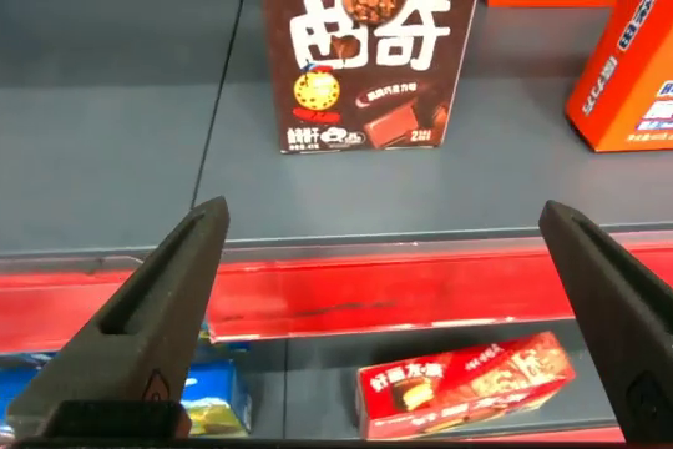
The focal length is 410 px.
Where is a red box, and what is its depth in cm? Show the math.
Location: (467, 382)
Edge pixels: (359, 408), (571, 366)
Span in the image = √((571 − 359)² + (408 − 366)²) = 216 px
Real span ≈ 23.8 cm
Distance = focal length × real span ÷ span in the image = 410 × 23.8 ÷ 216 = 45.2 cm
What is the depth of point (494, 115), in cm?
24.5
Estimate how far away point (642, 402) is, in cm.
7.9
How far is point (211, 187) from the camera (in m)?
0.206
